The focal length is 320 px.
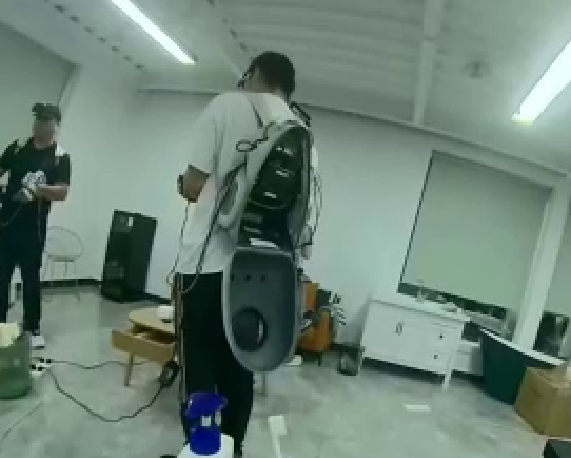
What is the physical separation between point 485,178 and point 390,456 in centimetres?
323.0

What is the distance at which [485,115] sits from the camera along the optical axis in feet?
9.449

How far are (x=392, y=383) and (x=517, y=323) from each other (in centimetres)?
176.8

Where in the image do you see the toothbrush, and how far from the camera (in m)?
(277, 427), 0.311 m

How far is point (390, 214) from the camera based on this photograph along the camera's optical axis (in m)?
3.547

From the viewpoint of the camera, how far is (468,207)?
331.1cm

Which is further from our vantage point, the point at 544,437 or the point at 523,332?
the point at 523,332

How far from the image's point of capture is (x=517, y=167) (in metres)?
3.121

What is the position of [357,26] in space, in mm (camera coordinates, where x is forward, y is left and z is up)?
(2495, -446, 1659)

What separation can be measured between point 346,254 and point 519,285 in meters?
2.120

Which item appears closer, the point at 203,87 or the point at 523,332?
the point at 523,332

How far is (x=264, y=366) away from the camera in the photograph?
3.836ft

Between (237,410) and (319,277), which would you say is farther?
(319,277)

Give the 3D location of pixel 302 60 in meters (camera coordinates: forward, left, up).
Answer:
(3.320, -0.077, 1.713)

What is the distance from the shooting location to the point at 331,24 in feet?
8.518

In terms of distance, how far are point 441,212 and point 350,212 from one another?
41.36 inches

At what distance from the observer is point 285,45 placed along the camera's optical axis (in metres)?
3.148

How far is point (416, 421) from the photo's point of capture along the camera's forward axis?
6.163ft
